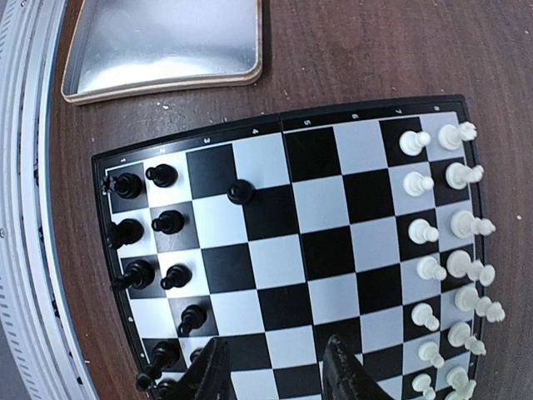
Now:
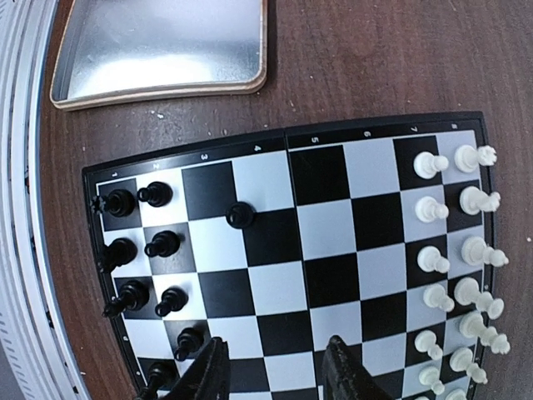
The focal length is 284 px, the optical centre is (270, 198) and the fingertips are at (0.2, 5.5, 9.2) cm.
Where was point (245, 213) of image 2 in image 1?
[245, 189]
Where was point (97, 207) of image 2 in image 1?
[108, 187]
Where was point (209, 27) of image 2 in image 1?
[209, 28]
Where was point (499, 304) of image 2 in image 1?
[490, 271]
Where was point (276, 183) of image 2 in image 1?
[273, 162]
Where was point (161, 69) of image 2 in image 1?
[165, 65]
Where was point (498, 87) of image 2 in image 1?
[480, 74]
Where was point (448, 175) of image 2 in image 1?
[433, 153]
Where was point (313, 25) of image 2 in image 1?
[304, 23]
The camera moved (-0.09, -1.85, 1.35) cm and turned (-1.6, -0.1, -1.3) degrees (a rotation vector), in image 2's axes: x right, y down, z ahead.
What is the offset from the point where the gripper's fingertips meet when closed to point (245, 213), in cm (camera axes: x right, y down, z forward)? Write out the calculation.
Same point in image 1: (245, 189)
Lens distortion: small
With the camera's turn undone = (245, 189) rotated by (1.6, 0.1, 1.3) degrees = (246, 180)
Parallax in y = 180 - 213 = -33 px
Pixels from centre = 180 - 198 = -18 px
Depth = (focal length · move down - pixels from centre · move ahead) / parallax = (284 · (-1.85) - (-18) · 1.35) / (-33) = (-525.4 - (-24.3)) / (-33) = -501.1 / (-33) = 15.2 cm
Right of the camera = (x - centre x) · depth / focal length = (245 - 270) · 15.2 / 284 = -1.3 cm
Down from the camera = (y - centre y) · depth / focal length = (213 - 198) · 15.2 / 284 = 0.8 cm
From the fingertips = (right, down, depth) - fingertips = (-1.3, 0.8, 15.2) - (0.2, 5.5, 9.2) = (-1.5, -4.7, 6.0) cm
Between the fingers? no
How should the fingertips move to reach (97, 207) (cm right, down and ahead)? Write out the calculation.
Same point in image 1: (108, 187)
Lens distortion: too large to triangulate
Estimated depth ≈ 13.9 cm
Right of the camera ≈ -9.7 cm
Down from the camera ≈ 0.6 cm
From the fingertips = (right, down, depth) - fingertips = (-9.7, 0.6, 13.9) - (0.2, 5.5, 9.2) = (-9.9, -4.9, 4.7) cm
Between the fingers? no
